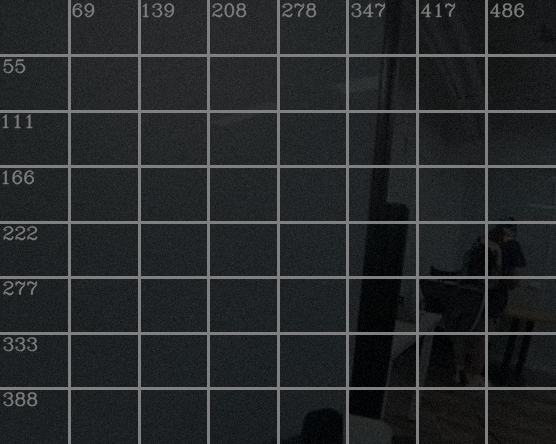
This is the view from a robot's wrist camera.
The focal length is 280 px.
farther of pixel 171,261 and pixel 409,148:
pixel 409,148
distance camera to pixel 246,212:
106 mm
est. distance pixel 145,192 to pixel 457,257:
3546 mm
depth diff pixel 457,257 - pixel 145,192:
2812 mm
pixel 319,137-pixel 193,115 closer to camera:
pixel 193,115
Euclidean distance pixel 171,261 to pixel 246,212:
33 mm
